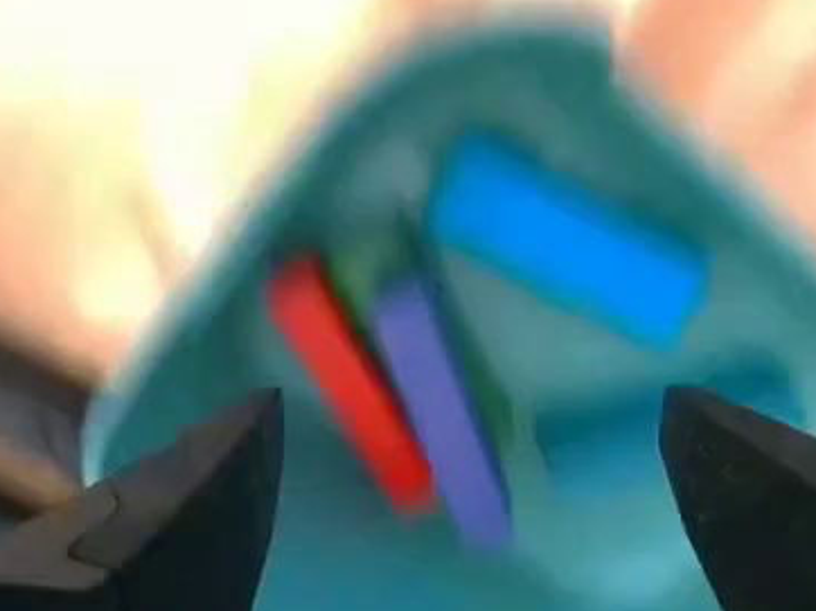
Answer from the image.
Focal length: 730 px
Please provide the x, y, z coordinates, in millimetres, of the red bar in a frame centered at the closed fingertips of the gripper and aligned with the camera (x right, y down, z forward). -31, -9, 86
